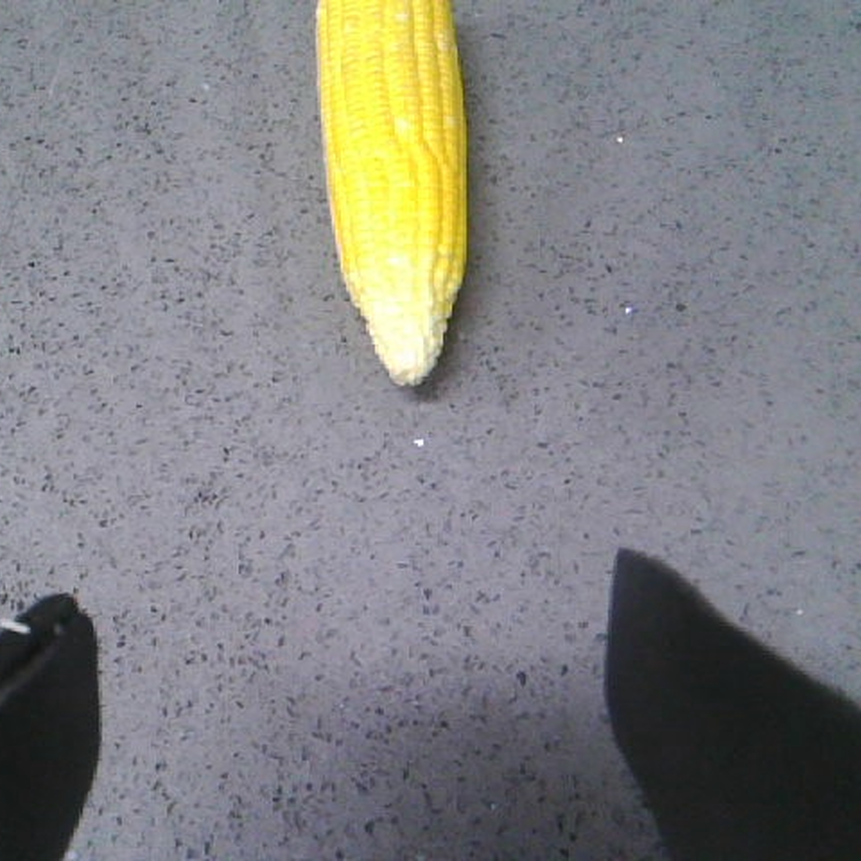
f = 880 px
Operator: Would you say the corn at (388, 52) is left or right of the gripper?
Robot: right
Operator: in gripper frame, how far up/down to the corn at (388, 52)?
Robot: up 7.8 cm
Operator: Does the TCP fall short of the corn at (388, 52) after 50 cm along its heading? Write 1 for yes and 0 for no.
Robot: 0
